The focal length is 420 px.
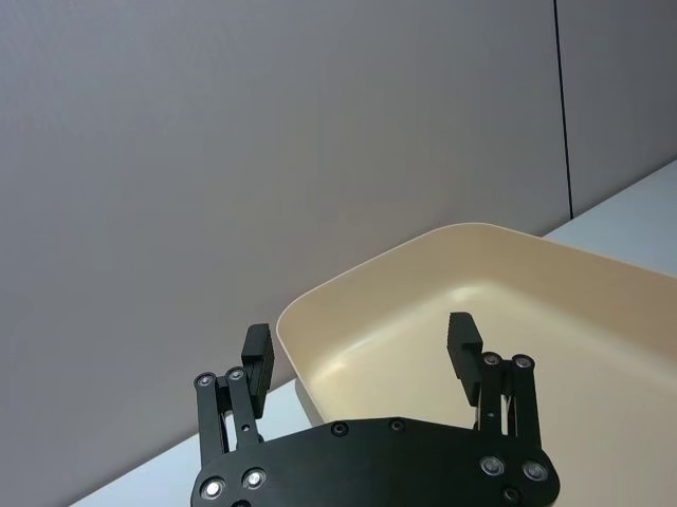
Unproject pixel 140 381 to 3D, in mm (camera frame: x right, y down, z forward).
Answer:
(-168, 108, 352)

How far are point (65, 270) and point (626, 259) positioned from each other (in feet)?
1.74

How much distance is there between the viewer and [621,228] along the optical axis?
0.50m

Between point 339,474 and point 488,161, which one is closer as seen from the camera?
point 339,474

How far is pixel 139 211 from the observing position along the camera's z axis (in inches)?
12.29

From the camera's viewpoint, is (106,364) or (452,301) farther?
(452,301)

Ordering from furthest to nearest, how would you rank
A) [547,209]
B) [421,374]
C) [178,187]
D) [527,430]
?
1. [547,209]
2. [421,374]
3. [178,187]
4. [527,430]

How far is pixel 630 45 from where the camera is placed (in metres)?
0.53

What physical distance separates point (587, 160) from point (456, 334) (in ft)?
1.66

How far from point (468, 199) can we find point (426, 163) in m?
0.08

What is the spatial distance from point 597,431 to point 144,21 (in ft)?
1.35

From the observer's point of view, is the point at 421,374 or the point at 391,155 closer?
the point at 421,374

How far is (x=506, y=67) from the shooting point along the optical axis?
44.0 centimetres

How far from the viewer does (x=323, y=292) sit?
398 mm

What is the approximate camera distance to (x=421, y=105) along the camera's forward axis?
40.3 cm

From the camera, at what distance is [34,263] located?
289mm

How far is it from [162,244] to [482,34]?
1.197ft

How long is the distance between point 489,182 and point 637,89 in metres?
0.28

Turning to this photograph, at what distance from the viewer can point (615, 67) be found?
0.53 metres

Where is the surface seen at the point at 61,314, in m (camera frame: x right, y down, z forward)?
(-0.205, 0.044, 0.307)

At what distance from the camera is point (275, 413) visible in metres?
0.37

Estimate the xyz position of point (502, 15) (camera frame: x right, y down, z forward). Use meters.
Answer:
(0.168, -0.244, 0.418)

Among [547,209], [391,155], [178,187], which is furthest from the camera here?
[547,209]
